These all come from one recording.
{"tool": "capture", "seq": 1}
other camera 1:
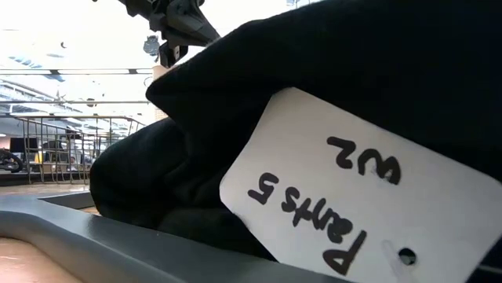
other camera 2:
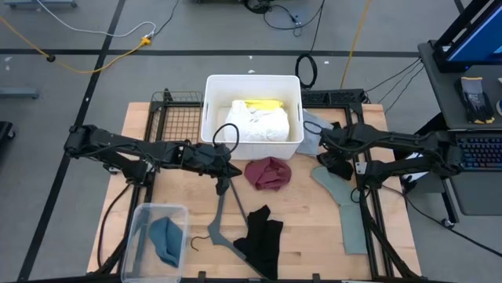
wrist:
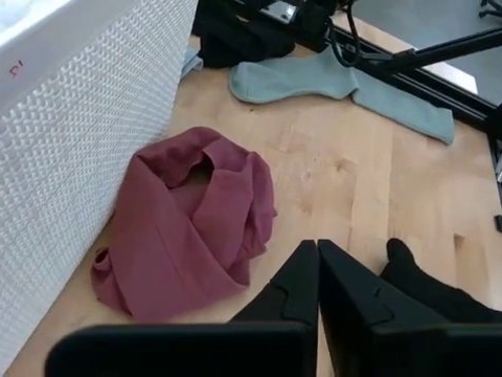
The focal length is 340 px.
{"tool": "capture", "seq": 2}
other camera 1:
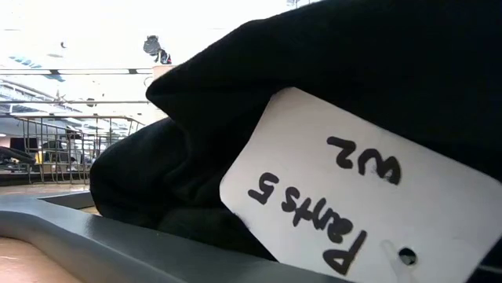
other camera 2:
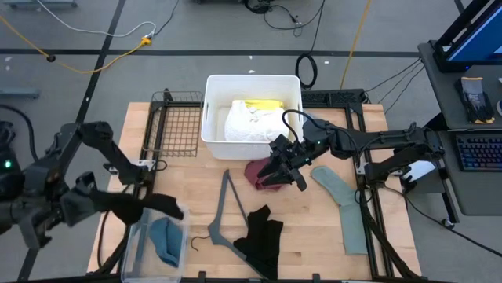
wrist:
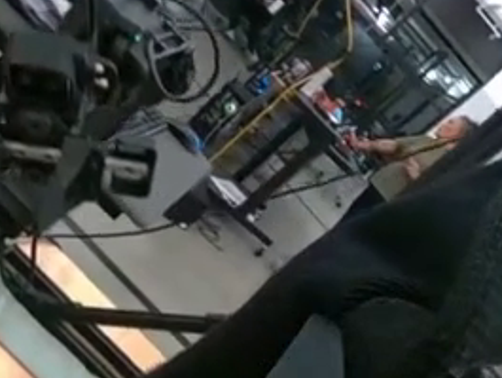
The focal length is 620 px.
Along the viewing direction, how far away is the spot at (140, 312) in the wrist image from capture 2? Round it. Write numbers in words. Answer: Ninety centimetres.
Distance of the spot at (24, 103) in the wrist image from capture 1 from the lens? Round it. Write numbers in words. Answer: Twelve centimetres.
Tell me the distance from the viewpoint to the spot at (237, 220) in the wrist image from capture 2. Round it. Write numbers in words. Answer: Four hundred thirty centimetres.
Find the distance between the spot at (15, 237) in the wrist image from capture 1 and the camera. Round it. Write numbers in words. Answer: Sixteen centimetres.
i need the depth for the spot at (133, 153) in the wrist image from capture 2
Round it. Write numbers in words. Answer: Forty-eight centimetres.
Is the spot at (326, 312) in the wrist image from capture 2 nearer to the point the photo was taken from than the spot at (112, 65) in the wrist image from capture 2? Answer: Yes.
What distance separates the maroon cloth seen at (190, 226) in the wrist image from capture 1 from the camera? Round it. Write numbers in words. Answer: Twenty-eight centimetres.
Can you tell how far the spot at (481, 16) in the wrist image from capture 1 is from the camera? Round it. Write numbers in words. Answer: Three hundred thirty-two centimetres.
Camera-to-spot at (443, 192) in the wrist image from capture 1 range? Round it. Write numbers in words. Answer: Forty-four centimetres.
